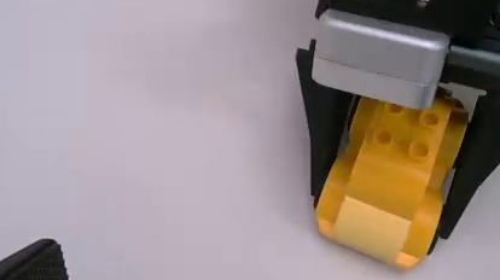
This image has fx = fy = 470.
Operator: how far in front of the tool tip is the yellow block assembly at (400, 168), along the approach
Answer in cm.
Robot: 10.3 cm
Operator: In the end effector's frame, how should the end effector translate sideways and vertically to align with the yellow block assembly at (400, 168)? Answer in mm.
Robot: Right by 48 mm, then down by 49 mm
